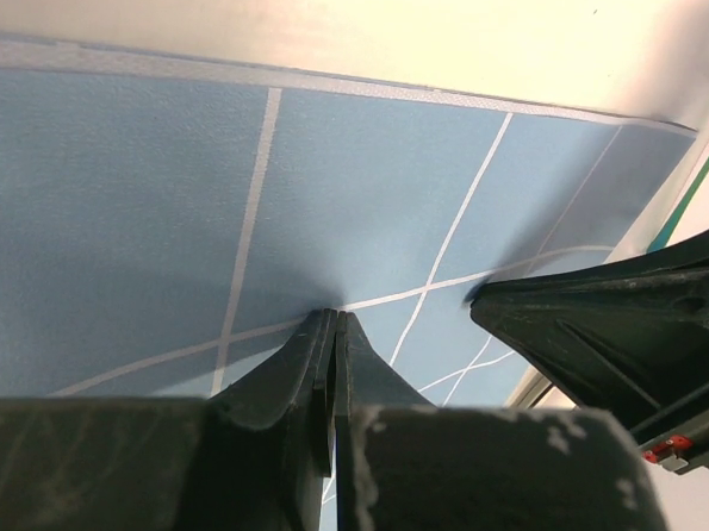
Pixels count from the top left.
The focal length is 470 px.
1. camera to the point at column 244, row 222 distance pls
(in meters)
Estimated at 0.111 m.
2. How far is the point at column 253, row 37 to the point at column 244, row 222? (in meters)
Looks like 0.041 m.
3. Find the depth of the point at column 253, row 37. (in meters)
0.086 m or so.
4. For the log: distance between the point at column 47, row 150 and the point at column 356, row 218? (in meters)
Close to 0.077 m.
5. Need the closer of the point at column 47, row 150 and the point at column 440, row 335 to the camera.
Should be the point at column 47, row 150.
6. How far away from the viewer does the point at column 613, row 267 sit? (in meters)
0.194 m from the camera.
